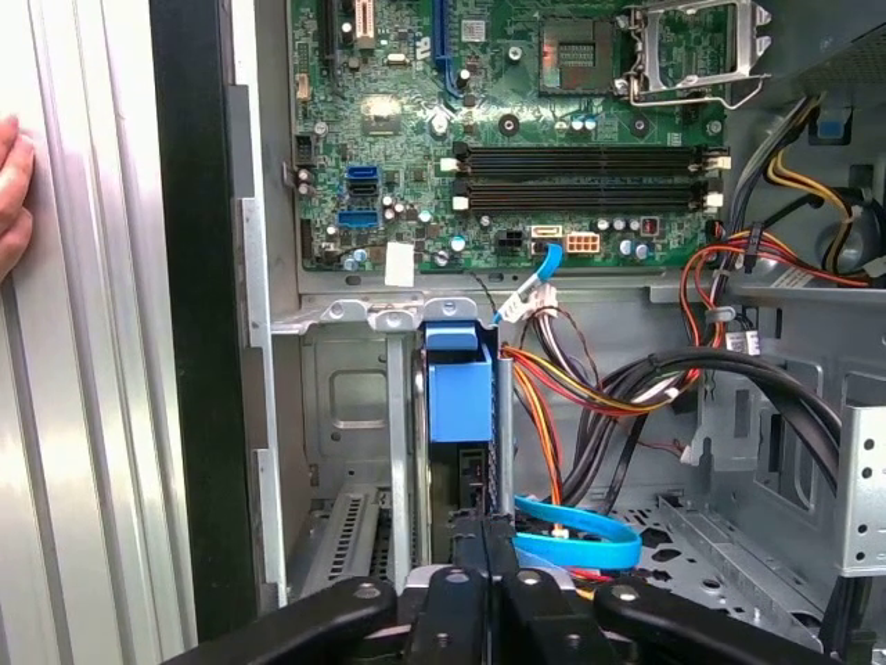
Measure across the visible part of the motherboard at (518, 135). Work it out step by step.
Actual size ~ 24.9 cm
Edge pixels: (295, 135), (723, 135)
Size in the image = 723 - 295 = 428 px
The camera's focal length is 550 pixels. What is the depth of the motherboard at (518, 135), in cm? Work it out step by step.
Depth = focal length * actual size / size in the image = 550 * 24.9 / 428 = 32.0 cm
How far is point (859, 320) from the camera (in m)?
0.23
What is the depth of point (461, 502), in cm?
19.4
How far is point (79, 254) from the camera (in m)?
0.33
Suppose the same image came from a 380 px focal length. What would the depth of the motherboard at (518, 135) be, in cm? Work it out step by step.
Depth = focal length * actual size / size in the image = 380 * 24.9 / 428 = 22.1 cm
